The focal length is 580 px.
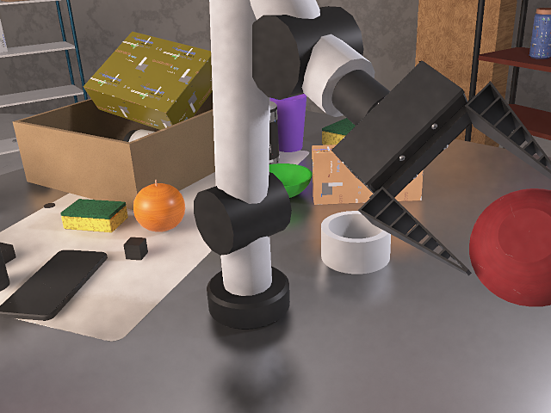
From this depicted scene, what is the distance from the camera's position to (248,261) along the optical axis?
0.65 meters

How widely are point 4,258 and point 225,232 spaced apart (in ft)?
1.31

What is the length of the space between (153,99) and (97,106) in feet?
0.57

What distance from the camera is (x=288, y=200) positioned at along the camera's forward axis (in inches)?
25.68

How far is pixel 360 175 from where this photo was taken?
0.45m

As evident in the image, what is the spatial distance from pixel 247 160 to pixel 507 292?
11.82 inches

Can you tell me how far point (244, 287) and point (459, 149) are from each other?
2.322ft

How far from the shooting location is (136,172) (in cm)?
95.6

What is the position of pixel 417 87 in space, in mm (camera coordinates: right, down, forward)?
(110, -93, 448)

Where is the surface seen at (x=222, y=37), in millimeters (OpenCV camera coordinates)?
(-49, -158, 540)

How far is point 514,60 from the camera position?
6.050ft

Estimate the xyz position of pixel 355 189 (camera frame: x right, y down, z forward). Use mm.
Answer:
(135, -28, 965)

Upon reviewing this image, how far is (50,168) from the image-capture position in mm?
1073

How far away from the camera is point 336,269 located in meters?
0.78

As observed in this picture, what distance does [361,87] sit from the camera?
1.570 ft

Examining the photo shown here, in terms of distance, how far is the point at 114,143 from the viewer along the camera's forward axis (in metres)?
0.95

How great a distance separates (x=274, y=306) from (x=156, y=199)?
0.30m

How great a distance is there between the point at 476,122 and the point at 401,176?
0.07 metres
